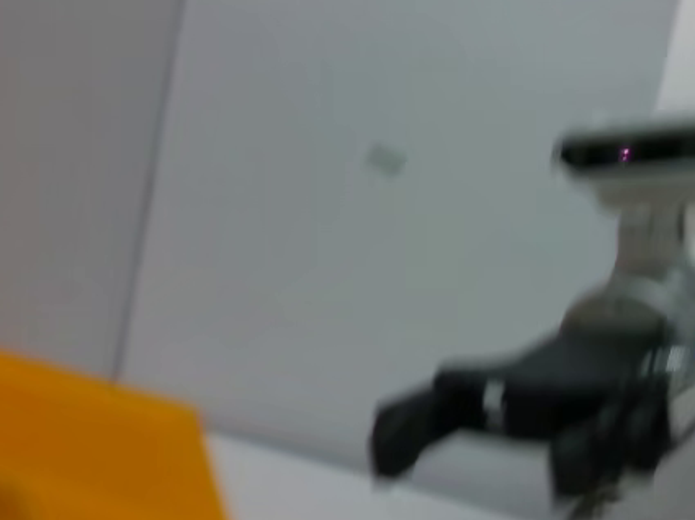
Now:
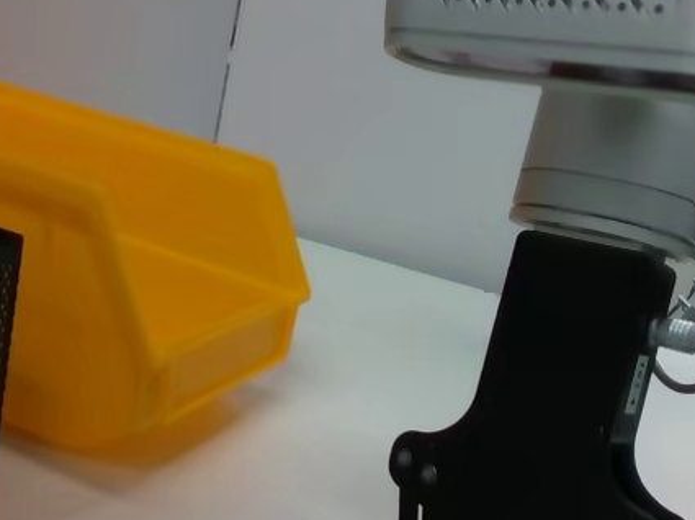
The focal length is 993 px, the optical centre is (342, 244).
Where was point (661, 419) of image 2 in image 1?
out of view
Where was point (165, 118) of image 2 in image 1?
[73, 325]
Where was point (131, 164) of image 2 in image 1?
[46, 410]
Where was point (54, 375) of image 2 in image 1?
out of view
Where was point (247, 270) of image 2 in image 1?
[167, 519]
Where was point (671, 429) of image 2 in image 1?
out of view
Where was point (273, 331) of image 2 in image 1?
out of view
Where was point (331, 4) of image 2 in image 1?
[238, 205]
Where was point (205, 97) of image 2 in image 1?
[112, 298]
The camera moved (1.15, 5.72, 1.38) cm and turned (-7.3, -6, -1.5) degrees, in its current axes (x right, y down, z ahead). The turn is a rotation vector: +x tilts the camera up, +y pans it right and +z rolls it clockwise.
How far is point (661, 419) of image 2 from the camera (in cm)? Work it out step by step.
Match in image 1: out of view, so can't triangulate
Depth by eye ~ 60.7 cm
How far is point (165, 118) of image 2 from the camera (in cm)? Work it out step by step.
Match in image 1: (73, 325)
Lens distortion: small
Corrected for the turn = (73, 325) rotated by (7.3, 6, 1.5) degrees = (182, 192)
Disparity in y = 192 - 118 = 74 px
Pixels from centre = 192 - 244 = -52 px
Depth = (focal length * move down - pixels from centre * move ahead) / disparity = (993 * 5.72 - (-52) * 1.38) / 74 = (5679.96 - (-71.76)) / 74 = 5751.72 / 74 = 77.7 cm
